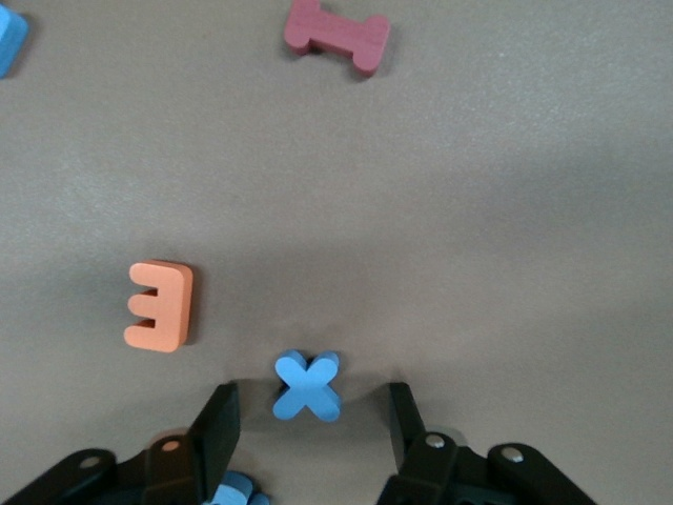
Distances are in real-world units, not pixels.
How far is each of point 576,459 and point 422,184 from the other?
118mm

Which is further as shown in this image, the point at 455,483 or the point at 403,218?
the point at 403,218

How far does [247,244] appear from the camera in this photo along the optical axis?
147 mm

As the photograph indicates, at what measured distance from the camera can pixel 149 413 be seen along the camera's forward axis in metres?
0.158

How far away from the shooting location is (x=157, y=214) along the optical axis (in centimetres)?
14.7

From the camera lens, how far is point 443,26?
0.437 feet

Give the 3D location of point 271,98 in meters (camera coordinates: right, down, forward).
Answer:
(-0.023, -0.053, 0.139)

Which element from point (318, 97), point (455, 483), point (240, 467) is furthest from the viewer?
point (240, 467)

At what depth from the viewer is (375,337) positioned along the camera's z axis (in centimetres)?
14.9

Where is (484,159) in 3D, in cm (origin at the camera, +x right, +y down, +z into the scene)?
(5.0, -3.2, 13.8)

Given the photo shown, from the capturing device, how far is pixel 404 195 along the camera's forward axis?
141mm

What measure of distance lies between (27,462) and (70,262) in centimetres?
8.6

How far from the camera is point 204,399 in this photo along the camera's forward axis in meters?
0.156

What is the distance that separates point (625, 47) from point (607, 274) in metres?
0.075

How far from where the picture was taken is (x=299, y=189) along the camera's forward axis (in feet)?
0.469

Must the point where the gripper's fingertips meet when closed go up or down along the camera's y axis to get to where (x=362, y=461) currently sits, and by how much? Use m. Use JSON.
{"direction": "down", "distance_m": 0.020}

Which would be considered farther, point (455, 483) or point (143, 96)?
point (143, 96)

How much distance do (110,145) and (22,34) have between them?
45mm

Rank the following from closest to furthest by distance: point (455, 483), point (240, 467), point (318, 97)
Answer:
point (455, 483) → point (318, 97) → point (240, 467)

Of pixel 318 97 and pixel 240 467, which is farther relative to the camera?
pixel 240 467

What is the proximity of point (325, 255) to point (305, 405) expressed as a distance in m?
0.059

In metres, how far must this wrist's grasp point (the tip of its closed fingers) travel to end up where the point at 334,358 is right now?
0.030

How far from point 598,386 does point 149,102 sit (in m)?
0.191

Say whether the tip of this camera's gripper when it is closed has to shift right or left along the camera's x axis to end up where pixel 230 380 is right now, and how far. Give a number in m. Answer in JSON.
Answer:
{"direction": "left", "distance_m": 0.030}

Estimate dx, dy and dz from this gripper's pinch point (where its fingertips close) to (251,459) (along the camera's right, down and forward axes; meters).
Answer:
(-0.023, 0.021, -0.005)

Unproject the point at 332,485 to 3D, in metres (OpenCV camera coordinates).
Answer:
(-0.002, 0.091, 0.158)

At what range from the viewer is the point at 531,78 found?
0.440 feet
